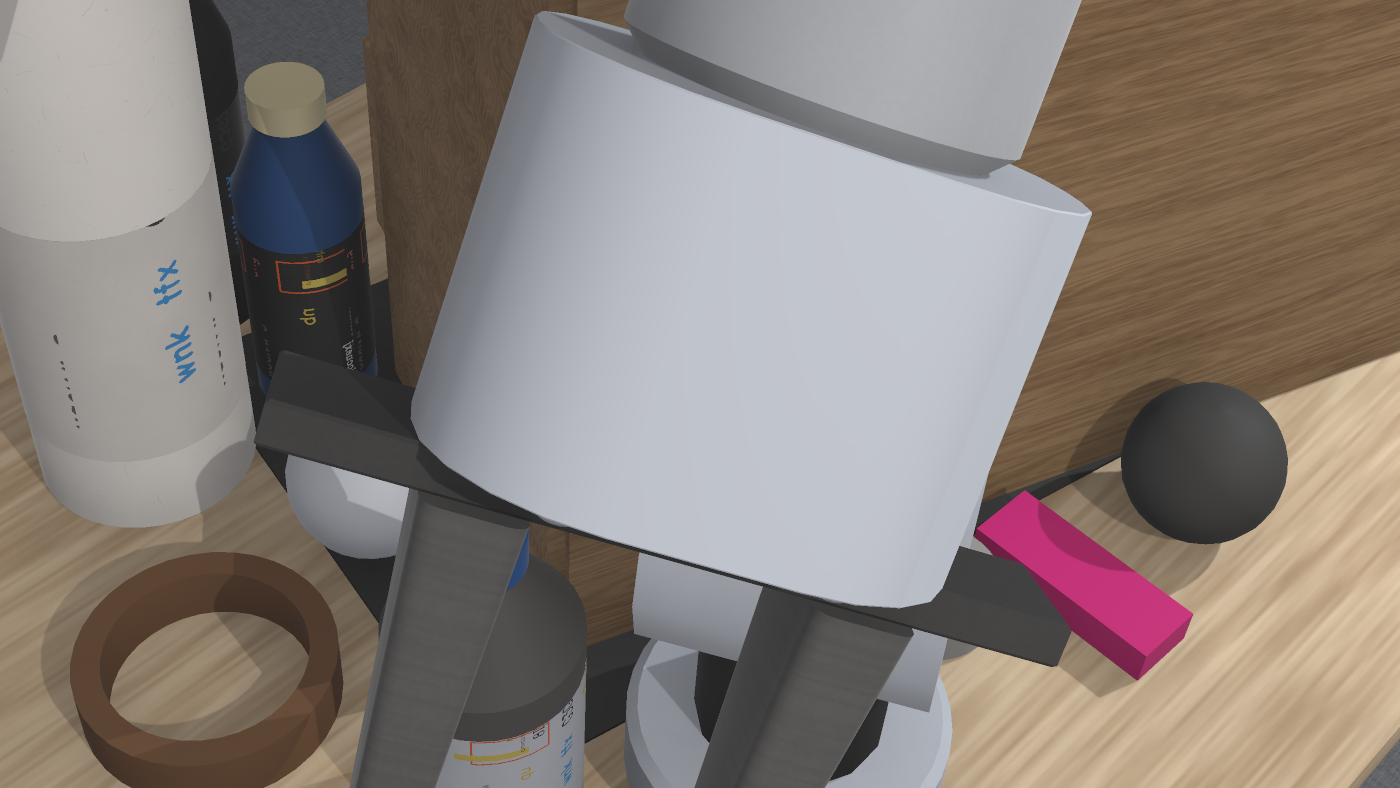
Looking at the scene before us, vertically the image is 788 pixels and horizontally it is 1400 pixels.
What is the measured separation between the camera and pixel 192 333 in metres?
0.741

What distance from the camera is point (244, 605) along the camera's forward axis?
2.522 ft

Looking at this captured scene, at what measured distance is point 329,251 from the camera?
0.783 m

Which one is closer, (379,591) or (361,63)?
(379,591)

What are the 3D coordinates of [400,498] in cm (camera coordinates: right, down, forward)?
(-11.4, 4.0, 75.1)

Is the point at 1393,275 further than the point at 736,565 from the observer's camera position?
Yes

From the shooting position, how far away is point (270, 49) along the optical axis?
6.973 ft

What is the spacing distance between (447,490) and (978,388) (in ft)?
0.209

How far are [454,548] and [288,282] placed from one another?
0.575 m

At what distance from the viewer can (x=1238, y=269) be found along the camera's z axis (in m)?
0.800

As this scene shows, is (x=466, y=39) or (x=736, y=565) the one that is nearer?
(x=736, y=565)

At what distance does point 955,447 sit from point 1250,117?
54.4 cm

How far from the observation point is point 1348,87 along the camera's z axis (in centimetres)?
74.7

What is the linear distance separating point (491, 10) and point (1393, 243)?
0.439m

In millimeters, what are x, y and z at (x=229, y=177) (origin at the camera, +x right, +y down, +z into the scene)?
(-197, -91, 827)

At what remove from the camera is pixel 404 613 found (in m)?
0.237

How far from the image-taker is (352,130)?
0.981 metres
